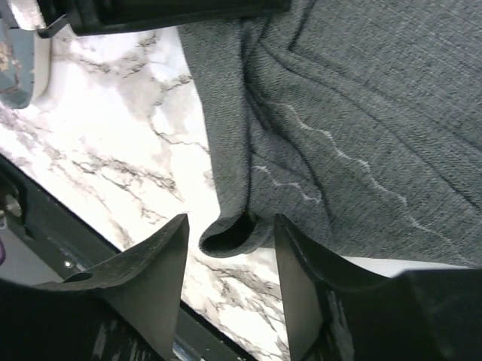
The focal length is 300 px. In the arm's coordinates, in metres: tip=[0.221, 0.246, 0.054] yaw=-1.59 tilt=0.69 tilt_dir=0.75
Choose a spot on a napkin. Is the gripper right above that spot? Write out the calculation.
Napkin: at (230, 235)
Going straight down, the gripper lands at: (243, 210)
Offset right in the picture ~ -0.008 m
Offset up in the picture ~ -0.017 m
Picture right, in the arm's axes = (cos(yaw), sin(yaw)) = (cos(-1.59), sin(-1.59)) = (-0.019, -1.000)
Picture up, in the arm's axes = (-sin(yaw), cos(yaw)) = (1.000, -0.019)
Move = offset right * picture right + offset up * picture up = -0.008 * (-0.019, -1.000) + (-0.017) * (1.000, -0.019) = (-0.017, 0.008) m
New position = tip + move = (0.221, 0.246) + (-0.017, 0.008) = (0.204, 0.254) m
Length of the move = sqrt((-0.017)**2 + 0.008**2) = 0.019 m
Lined up (within 0.02 m)? 0.019 < 0.02, so yes
